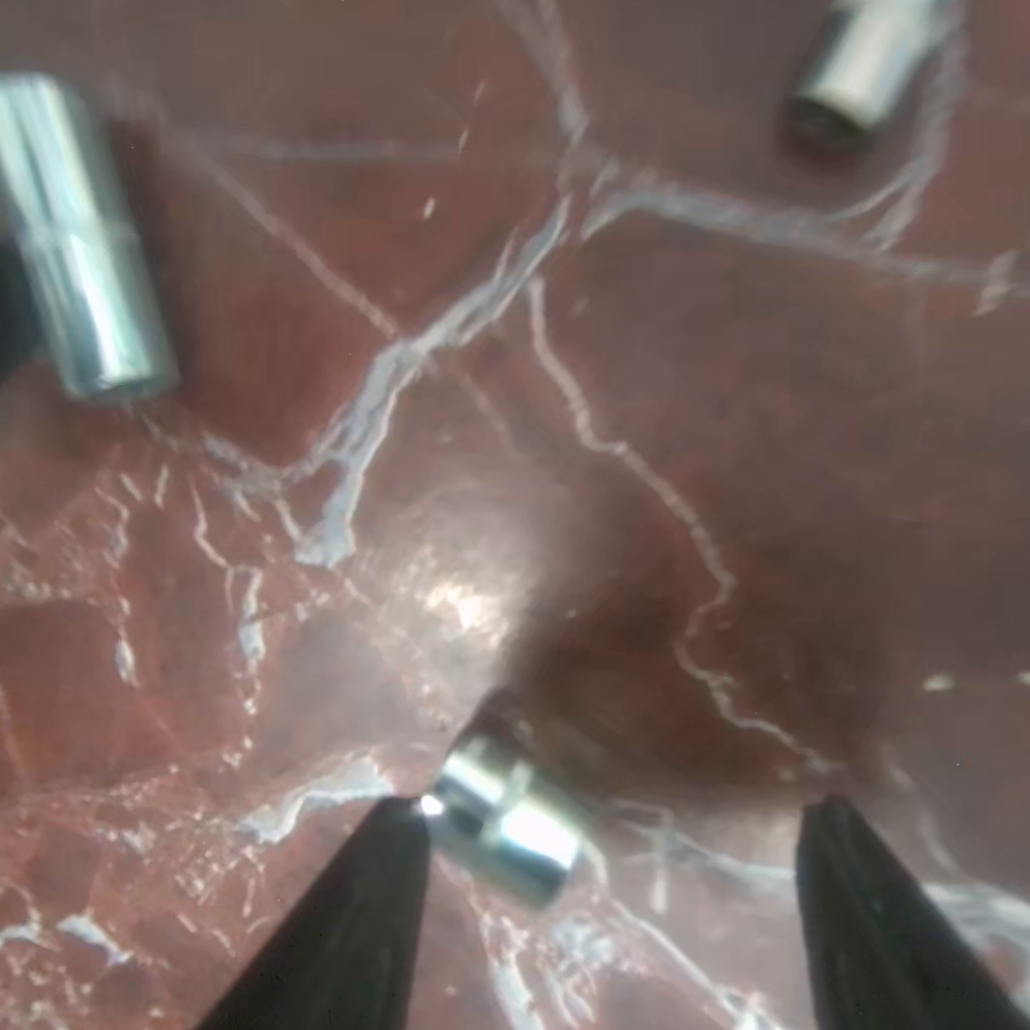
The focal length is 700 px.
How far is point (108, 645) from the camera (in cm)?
14.0
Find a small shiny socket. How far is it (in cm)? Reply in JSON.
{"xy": [48, 139], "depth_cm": 11.4}
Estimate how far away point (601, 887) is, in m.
0.127
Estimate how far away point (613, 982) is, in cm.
12.7
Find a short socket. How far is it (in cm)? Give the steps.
Pixel: (883, 26)
Opposite edges: (832, 3), (924, 56)
Apparent size = √((924 − 832)² + (56 − 3)²) = 106 px
True size ≈ 1.5 cm
Depth = focal length × true size ÷ apparent size = 700 × 1.5 ÷ 106 = 9.9 cm
